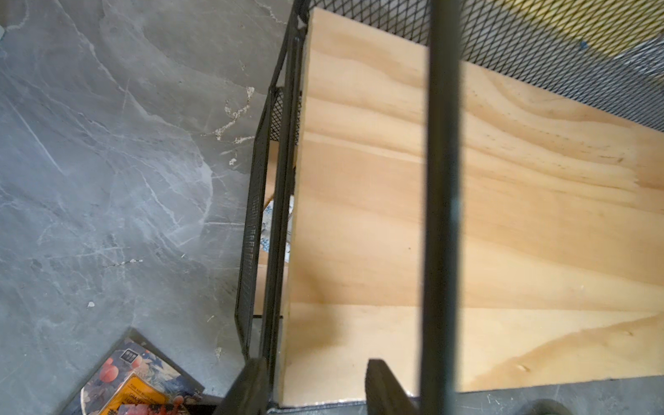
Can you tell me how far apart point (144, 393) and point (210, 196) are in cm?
16.4

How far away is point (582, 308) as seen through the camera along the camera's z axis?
170 millimetres

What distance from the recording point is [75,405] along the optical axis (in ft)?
0.650

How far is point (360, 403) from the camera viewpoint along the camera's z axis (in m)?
0.112

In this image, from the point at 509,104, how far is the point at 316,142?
0.389 feet

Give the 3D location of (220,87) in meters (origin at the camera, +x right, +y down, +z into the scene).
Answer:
(-0.109, -0.108, 0.265)

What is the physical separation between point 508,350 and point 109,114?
1.059 feet

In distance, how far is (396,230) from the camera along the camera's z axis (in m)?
0.130

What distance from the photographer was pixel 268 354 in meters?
0.106

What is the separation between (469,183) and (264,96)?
8.37 inches

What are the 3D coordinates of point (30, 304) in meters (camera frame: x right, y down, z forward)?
(-0.232, 0.070, 0.194)

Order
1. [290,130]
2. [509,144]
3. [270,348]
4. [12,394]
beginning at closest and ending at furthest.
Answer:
[270,348] → [290,130] → [509,144] → [12,394]

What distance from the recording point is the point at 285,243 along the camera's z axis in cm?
11.7

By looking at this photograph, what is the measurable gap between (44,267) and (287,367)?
0.230 m

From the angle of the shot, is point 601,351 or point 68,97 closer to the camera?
point 601,351

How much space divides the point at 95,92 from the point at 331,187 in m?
0.239

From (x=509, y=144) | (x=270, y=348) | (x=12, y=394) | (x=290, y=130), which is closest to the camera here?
(x=270, y=348)

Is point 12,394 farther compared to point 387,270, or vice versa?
point 12,394

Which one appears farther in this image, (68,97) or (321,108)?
(68,97)

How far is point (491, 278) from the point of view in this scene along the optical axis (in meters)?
0.149

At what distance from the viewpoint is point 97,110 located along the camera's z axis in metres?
0.224

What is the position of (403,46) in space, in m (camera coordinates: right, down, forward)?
(0.035, -0.076, 0.147)

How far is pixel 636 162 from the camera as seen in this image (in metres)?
0.206
